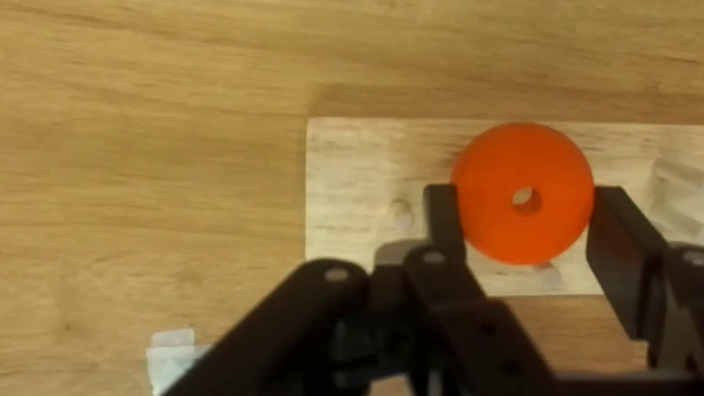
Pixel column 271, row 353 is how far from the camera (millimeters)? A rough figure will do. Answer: around 101 mm
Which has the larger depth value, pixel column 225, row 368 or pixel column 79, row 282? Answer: pixel column 79, row 282
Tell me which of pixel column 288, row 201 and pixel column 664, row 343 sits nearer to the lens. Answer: pixel column 664, row 343
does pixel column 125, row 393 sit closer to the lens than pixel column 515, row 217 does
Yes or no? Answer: no
